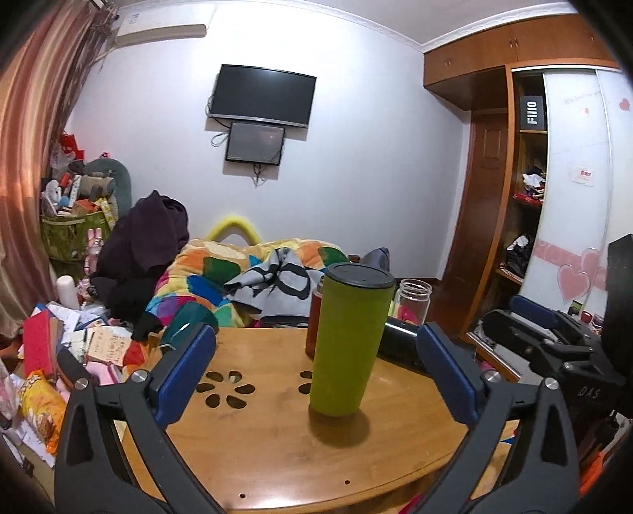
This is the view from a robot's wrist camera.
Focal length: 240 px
Tell me by how much pixel (258, 222) is farther from the camera than pixel (361, 453).
164.8 centimeters.
Tell me by how much pixel (495, 219) is farther from the camera than pixel (339, 327).
164.3 centimeters.
Tell me by how much pixel (363, 215) is farther from the camera than pixel (317, 399).
184.1 centimeters.
What distance separates pixel (363, 215) from pixel (495, 219)?
131.4 centimeters.
Pixel (309, 411) — depth?
25.4 centimeters.
Estimate the true distance between pixel (361, 453) and pixel (339, 327).
15.3 centimeters.
